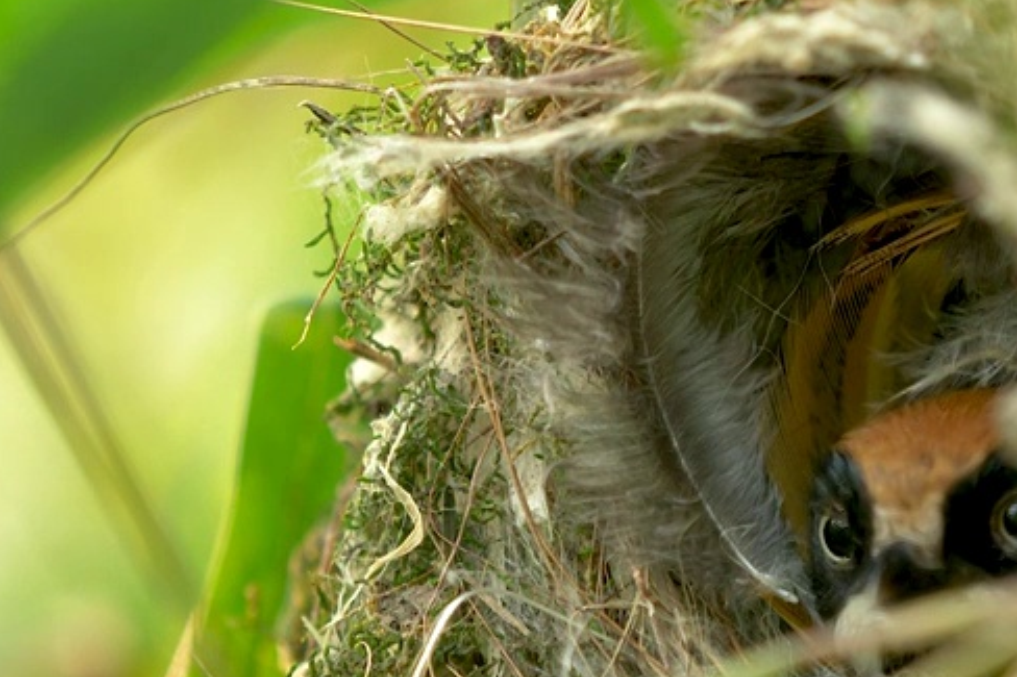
Say how far point x=480, y=194 is from the bird in nest at pixel x=840, y=378.
A) 9.6 centimeters B) 5.6 centimeters
-> B) 5.6 centimeters
Based on this photo, what's the distance between point x=261, y=625 and the bird at pixel x=899, y=425?
A) 2.3 centimeters B) 8.8 centimeters C) 4.5 centimeters
-> C) 4.5 centimeters
Which is further off, the bird in nest at pixel x=840, y=378 or point x=261, y=625?
A) the bird in nest at pixel x=840, y=378 B) point x=261, y=625
-> A) the bird in nest at pixel x=840, y=378
Depth of the bird at pixel x=899, y=425 from the viewer?
A) 20.4 centimeters B) 11.0 centimeters C) 6.0 centimeters D) 37.6 centimeters
-> A) 20.4 centimeters
